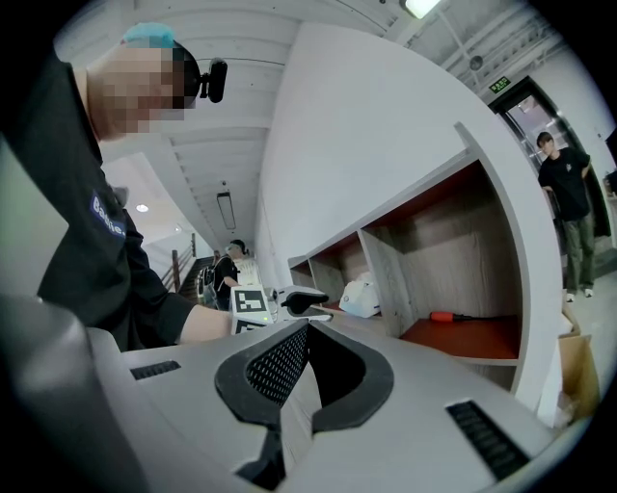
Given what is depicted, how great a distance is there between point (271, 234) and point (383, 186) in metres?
1.633

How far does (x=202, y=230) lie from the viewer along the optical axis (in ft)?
9.060

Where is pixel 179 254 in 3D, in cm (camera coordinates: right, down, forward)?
(-427.1, 33.0, 386.7)

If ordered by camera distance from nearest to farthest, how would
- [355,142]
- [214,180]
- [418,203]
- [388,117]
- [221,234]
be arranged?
[418,203] → [388,117] → [355,142] → [214,180] → [221,234]

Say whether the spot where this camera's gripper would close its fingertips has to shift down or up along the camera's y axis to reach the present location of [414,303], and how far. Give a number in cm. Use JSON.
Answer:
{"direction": "down", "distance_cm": 10.0}

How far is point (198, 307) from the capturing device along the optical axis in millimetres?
289

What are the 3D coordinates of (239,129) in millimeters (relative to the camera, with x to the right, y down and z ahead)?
(-805, -1332, 1326)

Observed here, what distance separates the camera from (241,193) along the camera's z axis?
234.0 centimetres

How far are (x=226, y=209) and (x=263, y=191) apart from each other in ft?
2.341

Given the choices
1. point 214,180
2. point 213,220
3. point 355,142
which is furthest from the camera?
point 213,220

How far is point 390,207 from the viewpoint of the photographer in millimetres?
237

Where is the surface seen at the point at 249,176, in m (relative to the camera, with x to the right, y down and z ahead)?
(-0.941, -1.066, 2.064)

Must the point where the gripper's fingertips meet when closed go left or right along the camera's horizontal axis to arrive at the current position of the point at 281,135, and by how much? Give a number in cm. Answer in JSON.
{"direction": "left", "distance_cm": 22.2}

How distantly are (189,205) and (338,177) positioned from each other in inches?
101.90

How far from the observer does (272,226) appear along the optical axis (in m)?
1.756

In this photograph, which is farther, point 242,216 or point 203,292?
point 242,216

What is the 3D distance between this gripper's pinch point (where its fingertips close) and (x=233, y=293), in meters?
0.180

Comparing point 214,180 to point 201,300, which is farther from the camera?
point 214,180

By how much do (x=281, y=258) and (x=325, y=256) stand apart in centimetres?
99.7

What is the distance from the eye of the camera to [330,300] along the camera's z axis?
1.837ft

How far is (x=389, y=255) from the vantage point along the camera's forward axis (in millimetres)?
324

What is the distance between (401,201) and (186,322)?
0.510 meters

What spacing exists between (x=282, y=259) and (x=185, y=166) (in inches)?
72.17

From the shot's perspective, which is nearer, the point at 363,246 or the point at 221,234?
the point at 363,246

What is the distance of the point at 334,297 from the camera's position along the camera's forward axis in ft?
1.870

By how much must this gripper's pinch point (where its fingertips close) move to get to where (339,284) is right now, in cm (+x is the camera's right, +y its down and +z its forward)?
(13.5, 11.5, 48.8)

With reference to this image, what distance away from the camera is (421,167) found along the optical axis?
26.8 cm
